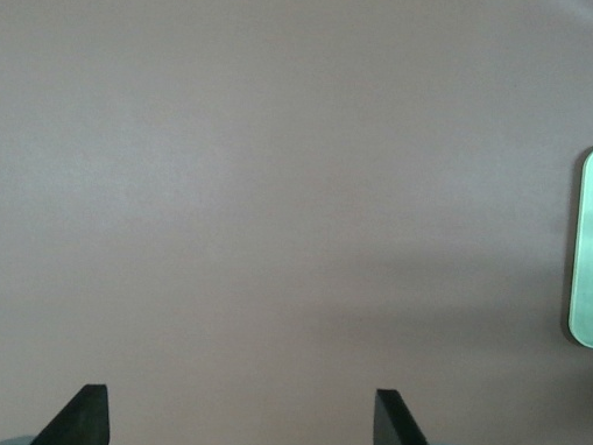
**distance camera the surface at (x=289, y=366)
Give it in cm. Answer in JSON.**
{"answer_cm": 59.1}

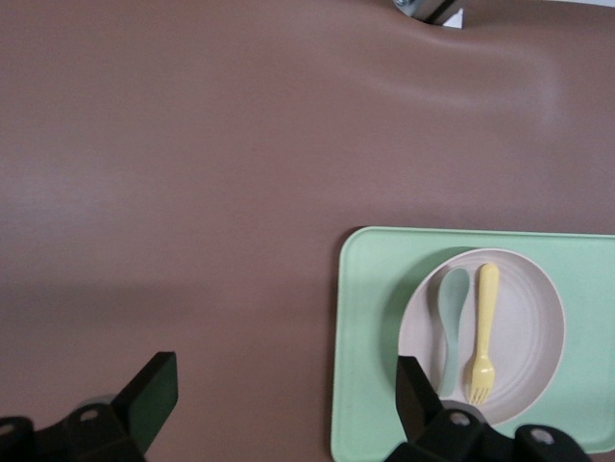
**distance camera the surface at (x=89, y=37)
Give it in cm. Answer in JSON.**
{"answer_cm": 32.8}

